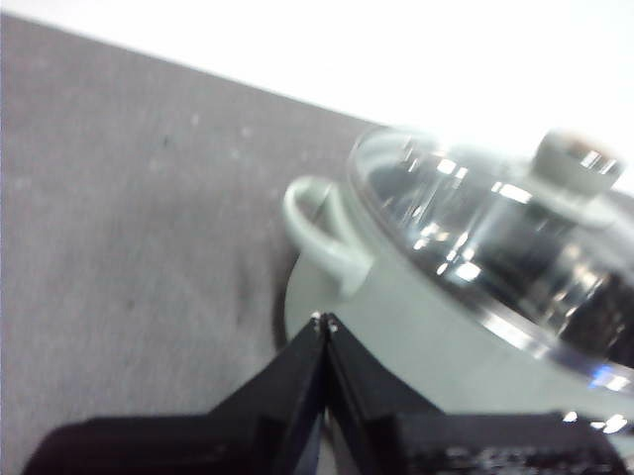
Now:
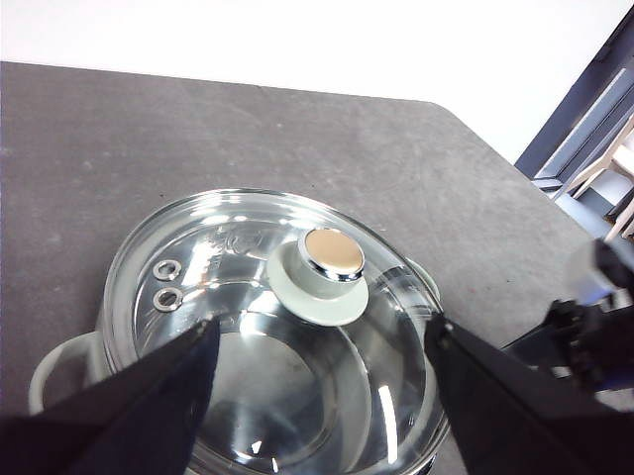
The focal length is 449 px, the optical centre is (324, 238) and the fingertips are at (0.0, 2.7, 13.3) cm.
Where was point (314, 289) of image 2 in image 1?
[562, 180]
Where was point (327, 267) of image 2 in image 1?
[582, 155]
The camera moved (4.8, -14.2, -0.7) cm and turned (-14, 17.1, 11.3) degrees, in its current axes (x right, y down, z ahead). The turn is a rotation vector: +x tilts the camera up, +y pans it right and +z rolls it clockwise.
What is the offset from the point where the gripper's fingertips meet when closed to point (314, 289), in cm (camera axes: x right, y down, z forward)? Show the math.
Same point in image 1: (562, 180)
Lens distortion: small
Without the rotation = (562, 180) rotated by (14, -17.1, -11.3) degrees = (395, 42)
Parallax in y = 42 - 289 = -247 px
Pixels from centre = 42 - 238 = -196 px
Depth = (focal length * move down - pixels from centre * move ahead) / parallax = (449 * (-14.2) - (-196) * (-0.7)) / (-247) = (-6375.8 - 137.2) / (-247) = -6513 / (-247) = 26.4 cm
Right of the camera = (x - centre x) * depth / focal length = (314 - 324) * 26.4 / 449 = -0.6 cm
Down from the camera = (y - centre y) * depth / focal length = (289 - 238) * 26.4 / 449 = 3.0 cm
From the fingertips = (right, down, depth) - fingertips = (-0.6, 3.0, 26.4) - (0.0, 2.7, 13.3) = (-0.6, 0.3, 13.1) cm
Would the fingertips close on that exact spot? no
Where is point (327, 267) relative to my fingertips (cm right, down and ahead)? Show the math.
Same point in image 1: (582, 155)
Lens distortion: small
Without the rotation = (582, 155) rotated by (14, -17.1, -11.3) degrees = (410, 14)
Parallax in y = 14 - 267 = -253 px
Pixels from centre = 14 - 238 = -224 px
Depth = (focal length * move down - pixels from centre * move ahead) / parallax = (449 * (-14.2) - (-224) * (-0.7)) / (-253) = (-6375.8 - 156.8) / (-253) = -6532.6 / (-253) = 25.8 cm
Right of the camera = (x - centre x) * depth / focal length = (327 - 324) * 25.8 / 449 = 0.2 cm
Down from the camera = (y - centre y) * depth / focal length = (267 - 238) * 25.8 / 449 = 1.7 cm
From the fingertips = (right, down, depth) - fingertips = (0.2, 1.7, 25.8) - (0.0, 2.7, 13.3) = (0.2, -1.0, 12.5) cm
Would the fingertips close on that exact spot? no
